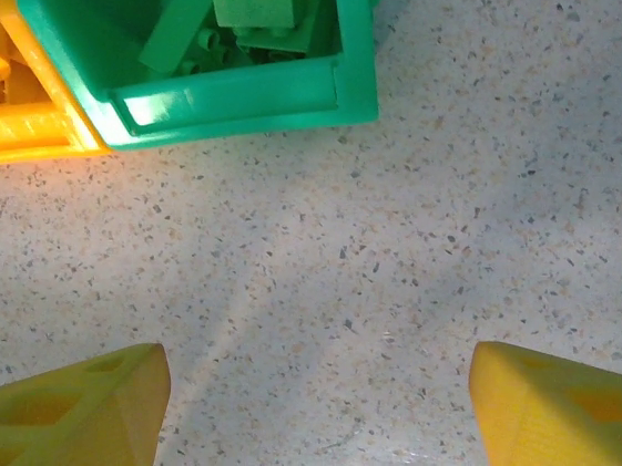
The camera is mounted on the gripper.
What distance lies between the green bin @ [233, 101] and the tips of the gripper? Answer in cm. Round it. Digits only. 12
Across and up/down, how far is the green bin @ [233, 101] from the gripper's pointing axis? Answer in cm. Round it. 3 left, 3 up
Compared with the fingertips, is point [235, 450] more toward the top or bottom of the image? bottom
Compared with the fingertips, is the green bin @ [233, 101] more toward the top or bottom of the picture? top
